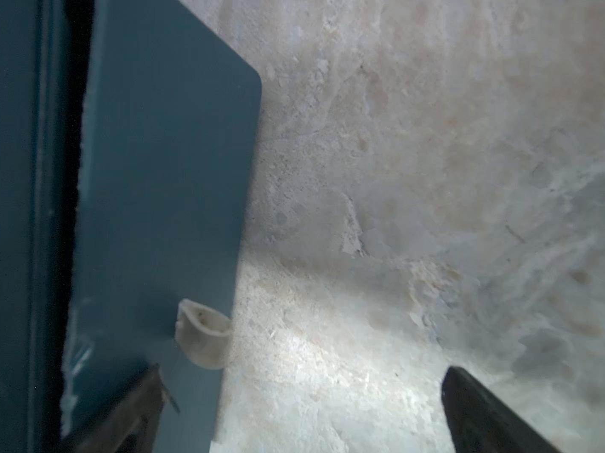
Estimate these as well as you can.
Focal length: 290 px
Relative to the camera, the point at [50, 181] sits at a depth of 3 inches.
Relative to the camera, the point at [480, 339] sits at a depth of 4 inches.
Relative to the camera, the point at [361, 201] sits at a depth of 5 inches.
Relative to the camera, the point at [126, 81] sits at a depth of 3 inches.
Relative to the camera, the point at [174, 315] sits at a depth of 4 inches.
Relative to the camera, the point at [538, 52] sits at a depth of 4 inches.
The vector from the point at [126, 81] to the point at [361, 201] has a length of 3 inches.
